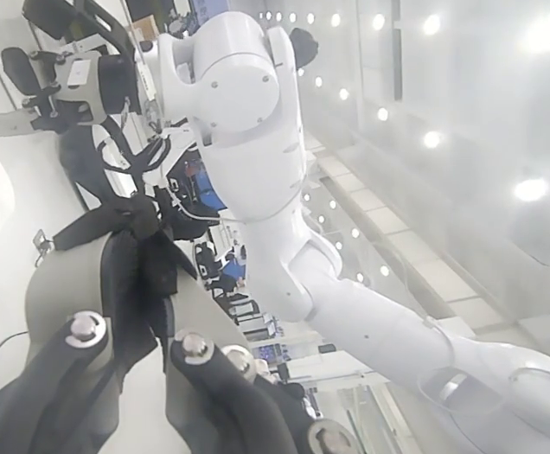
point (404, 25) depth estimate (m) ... 5.74
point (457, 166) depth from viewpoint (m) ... 5.77
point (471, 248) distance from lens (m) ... 6.00
